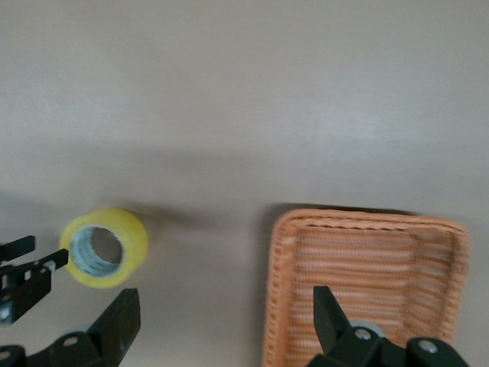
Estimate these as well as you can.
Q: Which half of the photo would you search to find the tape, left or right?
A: left
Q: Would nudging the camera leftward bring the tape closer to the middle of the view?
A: yes
